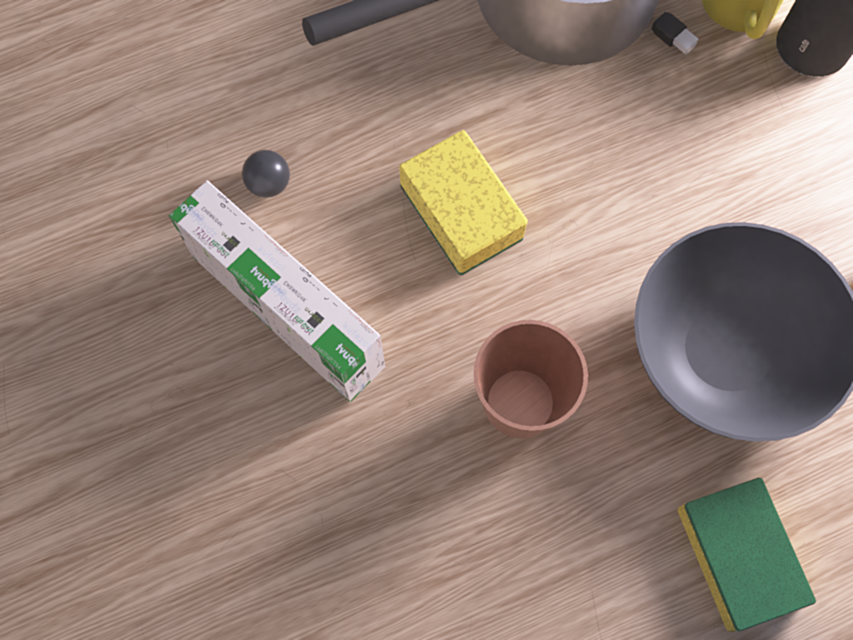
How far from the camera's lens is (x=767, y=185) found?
86.3 cm

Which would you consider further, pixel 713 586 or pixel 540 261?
pixel 540 261

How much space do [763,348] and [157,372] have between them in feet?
1.59

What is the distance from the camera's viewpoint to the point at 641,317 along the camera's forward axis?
2.569 feet

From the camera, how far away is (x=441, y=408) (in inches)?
31.65

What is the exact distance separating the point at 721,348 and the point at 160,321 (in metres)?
0.45

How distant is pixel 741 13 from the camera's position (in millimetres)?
885

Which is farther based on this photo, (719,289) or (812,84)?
(812,84)

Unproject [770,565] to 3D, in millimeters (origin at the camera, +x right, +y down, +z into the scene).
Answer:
(250, 178, 739)

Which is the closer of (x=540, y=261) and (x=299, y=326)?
(x=299, y=326)

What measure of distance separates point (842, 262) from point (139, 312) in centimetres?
58.0

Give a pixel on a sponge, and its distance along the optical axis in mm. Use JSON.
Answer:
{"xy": [462, 202], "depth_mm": 816}

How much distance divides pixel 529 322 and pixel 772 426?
8.12 inches

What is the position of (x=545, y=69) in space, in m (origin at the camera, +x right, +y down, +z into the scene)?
(0.105, -0.221, 0.898)

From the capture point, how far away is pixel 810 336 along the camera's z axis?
0.80m

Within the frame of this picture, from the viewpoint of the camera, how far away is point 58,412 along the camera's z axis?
80.4 cm

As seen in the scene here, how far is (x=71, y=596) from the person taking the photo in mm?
761

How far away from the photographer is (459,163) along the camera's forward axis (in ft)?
2.71

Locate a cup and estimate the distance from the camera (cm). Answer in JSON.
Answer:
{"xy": [529, 377], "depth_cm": 80.7}
